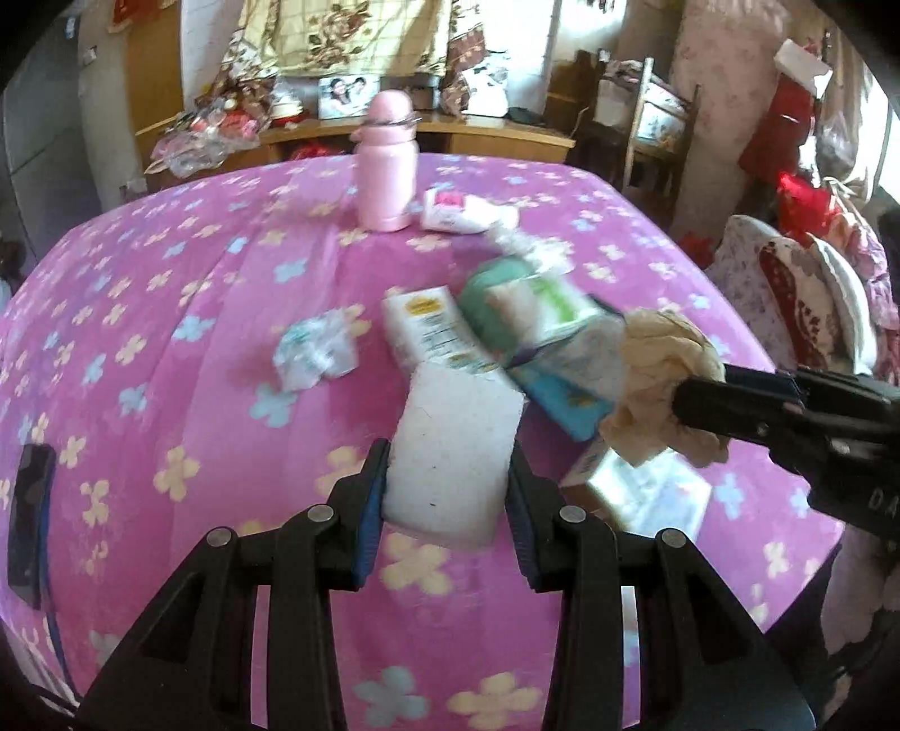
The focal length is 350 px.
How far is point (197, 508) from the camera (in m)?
0.165
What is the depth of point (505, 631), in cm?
14.5
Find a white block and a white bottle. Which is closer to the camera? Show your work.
White block: at (451, 447), depth ≈ 10.2 cm
White bottle: at (451, 211), depth ≈ 35.9 cm
Comparison: 10.2 < 35.9
Answer: white block
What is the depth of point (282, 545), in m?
0.063
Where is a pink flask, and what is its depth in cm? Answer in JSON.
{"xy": [386, 150], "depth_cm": 30.9}
